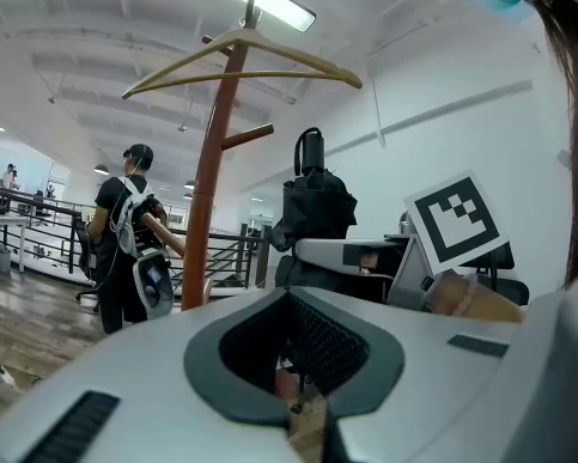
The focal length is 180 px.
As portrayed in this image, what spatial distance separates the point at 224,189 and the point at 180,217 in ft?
4.861

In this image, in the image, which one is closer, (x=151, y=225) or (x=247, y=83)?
(x=151, y=225)

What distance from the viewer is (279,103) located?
2755mm

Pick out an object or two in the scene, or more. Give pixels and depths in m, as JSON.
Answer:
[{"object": "held umbrella", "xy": [311, 203], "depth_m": 0.196}, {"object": "stand", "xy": [210, 175], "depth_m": 0.239}]

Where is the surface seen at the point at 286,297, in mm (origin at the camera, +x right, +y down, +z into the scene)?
(-1, 38, 103)

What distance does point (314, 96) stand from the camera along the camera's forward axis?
2146mm

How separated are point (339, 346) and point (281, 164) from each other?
2872 mm

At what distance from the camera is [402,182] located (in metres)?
1.256

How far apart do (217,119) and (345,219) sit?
24.4 cm

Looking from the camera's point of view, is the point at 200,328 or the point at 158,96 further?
the point at 158,96

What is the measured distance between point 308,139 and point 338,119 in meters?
1.970

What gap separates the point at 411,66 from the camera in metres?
1.022

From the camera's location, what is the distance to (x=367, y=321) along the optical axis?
7.3cm

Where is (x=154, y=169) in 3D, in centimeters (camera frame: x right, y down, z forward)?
(-357.1, -155.1, 389.8)

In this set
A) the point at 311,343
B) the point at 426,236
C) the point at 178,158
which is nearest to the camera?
the point at 311,343

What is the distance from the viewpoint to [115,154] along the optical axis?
313.9 centimetres

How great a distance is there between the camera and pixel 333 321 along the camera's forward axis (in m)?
0.076

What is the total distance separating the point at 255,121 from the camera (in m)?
3.208
